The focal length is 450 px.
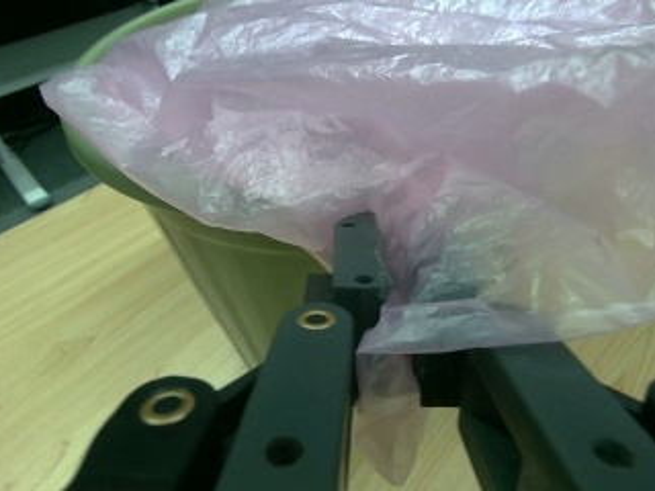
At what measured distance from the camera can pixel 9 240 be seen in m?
0.421

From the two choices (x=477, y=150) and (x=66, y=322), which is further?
(x=66, y=322)

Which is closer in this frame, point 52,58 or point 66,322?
point 66,322

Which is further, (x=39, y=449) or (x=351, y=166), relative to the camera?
(x=39, y=449)

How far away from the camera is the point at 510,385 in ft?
0.194

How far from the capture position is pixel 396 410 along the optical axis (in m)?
0.080

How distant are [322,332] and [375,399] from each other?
18mm

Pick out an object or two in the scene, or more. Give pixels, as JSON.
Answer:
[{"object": "pink plastic bag", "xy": [490, 185]}]

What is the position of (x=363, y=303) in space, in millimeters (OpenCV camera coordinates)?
(7, 10, 79)

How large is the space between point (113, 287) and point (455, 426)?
28.0 cm

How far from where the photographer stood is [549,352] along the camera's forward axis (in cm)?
6.5

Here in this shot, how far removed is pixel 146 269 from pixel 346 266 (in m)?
0.332

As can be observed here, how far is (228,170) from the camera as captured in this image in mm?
118

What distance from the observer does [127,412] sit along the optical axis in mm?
58

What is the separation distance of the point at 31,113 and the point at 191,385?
2.181 meters

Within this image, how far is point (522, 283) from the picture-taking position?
0.253 feet

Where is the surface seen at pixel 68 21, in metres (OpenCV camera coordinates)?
(-0.982, -0.853, 1.730)

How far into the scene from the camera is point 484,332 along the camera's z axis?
69 mm
